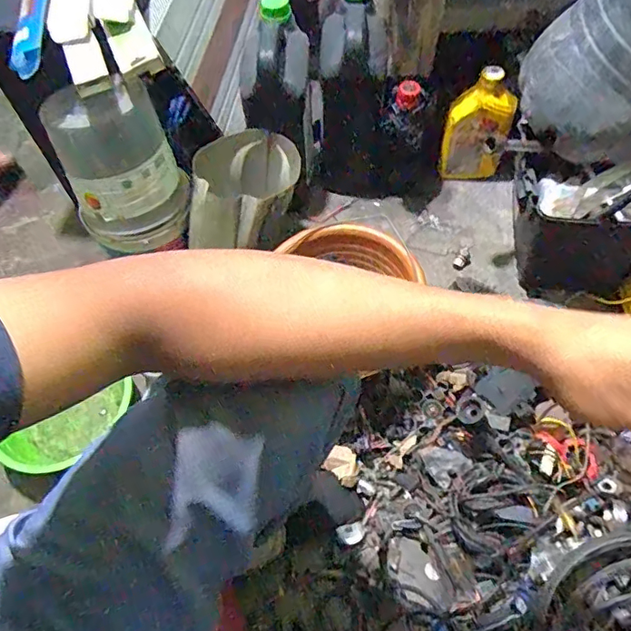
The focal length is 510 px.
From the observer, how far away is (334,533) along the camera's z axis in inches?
29.12

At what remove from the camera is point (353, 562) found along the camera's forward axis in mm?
722

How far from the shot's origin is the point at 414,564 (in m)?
0.729

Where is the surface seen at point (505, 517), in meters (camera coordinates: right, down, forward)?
(0.242, 0.257, 0.659)

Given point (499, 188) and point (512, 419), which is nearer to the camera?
point (512, 419)

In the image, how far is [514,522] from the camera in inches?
25.80

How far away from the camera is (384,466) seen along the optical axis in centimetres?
78.3

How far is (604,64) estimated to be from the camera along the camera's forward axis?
0.721m

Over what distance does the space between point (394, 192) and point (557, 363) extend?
853mm

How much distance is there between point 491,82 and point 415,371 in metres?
0.527

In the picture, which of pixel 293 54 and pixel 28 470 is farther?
pixel 293 54

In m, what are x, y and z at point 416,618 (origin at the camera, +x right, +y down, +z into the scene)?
(0.133, 0.401, 0.674)

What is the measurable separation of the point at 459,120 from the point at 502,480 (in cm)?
63.9

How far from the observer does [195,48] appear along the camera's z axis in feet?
2.963

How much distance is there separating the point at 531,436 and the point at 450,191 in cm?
53.7

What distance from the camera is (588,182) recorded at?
83.5 centimetres

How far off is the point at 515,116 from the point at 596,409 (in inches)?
30.91

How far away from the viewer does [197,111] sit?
2.878 feet

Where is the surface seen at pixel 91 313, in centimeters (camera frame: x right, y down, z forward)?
(-12.6, -0.1, 28.5)

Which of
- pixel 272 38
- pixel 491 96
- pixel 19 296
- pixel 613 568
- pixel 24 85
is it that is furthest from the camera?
pixel 491 96

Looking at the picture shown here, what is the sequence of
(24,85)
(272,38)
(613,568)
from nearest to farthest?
(613,568) → (24,85) → (272,38)

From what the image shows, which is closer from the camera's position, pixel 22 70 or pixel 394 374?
pixel 22 70

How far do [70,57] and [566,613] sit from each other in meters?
0.946
